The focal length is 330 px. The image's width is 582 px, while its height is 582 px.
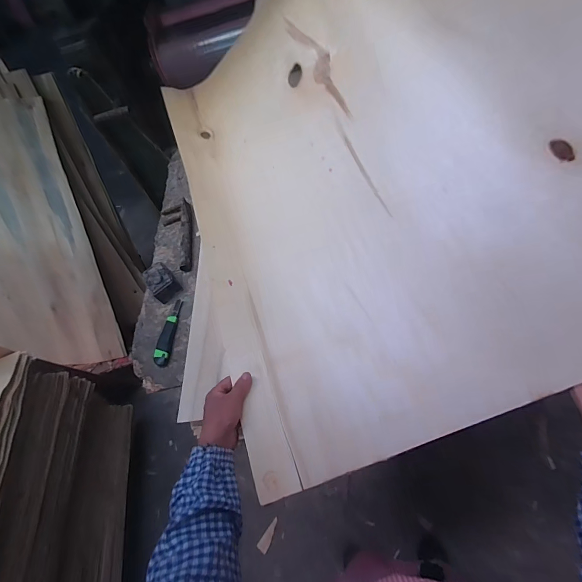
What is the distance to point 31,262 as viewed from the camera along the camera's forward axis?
1423 millimetres

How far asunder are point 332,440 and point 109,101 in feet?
4.502

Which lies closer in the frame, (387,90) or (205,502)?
(205,502)

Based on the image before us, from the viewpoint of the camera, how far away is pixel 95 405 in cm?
123.3

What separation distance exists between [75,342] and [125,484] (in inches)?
27.02

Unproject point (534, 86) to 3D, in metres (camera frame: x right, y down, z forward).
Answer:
(0.373, -0.313, 0.506)

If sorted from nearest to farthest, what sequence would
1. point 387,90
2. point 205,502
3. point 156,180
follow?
point 205,502 → point 387,90 → point 156,180

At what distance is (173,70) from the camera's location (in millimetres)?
1315

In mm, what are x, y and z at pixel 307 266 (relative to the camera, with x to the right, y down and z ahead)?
(34, -52, 687)

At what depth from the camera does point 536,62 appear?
497mm

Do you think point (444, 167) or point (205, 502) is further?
point (444, 167)

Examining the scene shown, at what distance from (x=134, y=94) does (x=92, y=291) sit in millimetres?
838

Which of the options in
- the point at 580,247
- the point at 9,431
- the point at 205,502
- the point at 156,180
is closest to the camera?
the point at 205,502

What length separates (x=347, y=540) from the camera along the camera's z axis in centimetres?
117.2

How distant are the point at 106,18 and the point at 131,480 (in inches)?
66.29

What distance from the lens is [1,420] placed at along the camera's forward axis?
90.8 cm

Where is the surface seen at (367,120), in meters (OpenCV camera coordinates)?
(0.162, -0.360, 0.695)

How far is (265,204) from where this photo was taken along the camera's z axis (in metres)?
0.756

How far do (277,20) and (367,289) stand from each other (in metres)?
0.824

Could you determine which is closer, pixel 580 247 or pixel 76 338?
pixel 580 247

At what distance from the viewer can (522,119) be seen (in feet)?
1.715

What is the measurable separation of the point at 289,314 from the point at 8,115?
1.524m

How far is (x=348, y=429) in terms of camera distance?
1.788ft
